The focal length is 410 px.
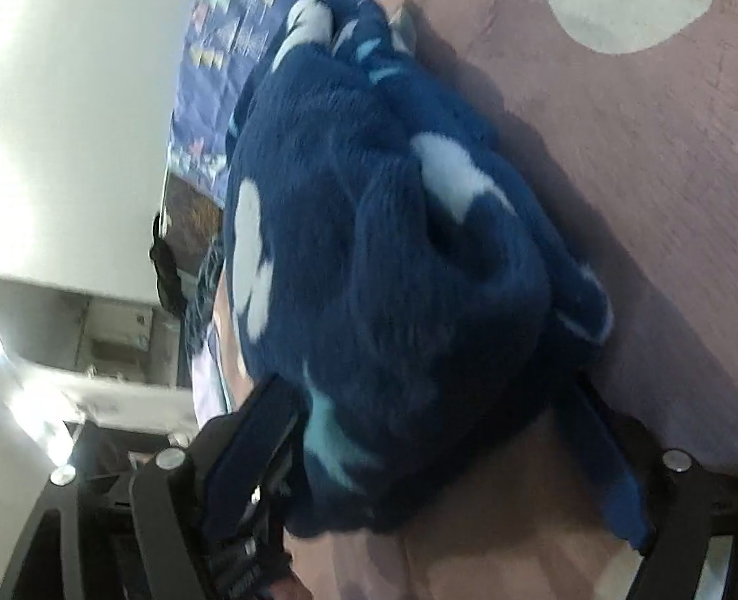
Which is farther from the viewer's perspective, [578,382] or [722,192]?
[578,382]

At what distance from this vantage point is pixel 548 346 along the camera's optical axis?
0.088 meters

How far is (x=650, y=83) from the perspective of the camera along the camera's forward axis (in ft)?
0.248

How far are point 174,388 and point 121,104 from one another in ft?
9.152

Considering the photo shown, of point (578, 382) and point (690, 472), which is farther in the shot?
point (578, 382)

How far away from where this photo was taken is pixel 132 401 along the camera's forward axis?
119.16 inches

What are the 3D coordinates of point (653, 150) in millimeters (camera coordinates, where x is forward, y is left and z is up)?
(78, -69, 36)

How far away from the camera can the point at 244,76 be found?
1029 millimetres

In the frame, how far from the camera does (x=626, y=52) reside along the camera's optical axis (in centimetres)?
8.0

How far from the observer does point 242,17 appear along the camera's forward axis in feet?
2.977

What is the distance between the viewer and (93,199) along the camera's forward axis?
1509mm

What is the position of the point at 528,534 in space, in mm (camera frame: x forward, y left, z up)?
(106, -47, -74)

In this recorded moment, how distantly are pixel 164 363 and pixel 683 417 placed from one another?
168.29 inches

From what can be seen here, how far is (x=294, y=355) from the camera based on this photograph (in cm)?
10.0

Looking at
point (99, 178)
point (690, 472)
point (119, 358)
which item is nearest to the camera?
point (690, 472)

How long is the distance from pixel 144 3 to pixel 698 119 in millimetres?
1514

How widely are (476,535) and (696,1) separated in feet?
0.587
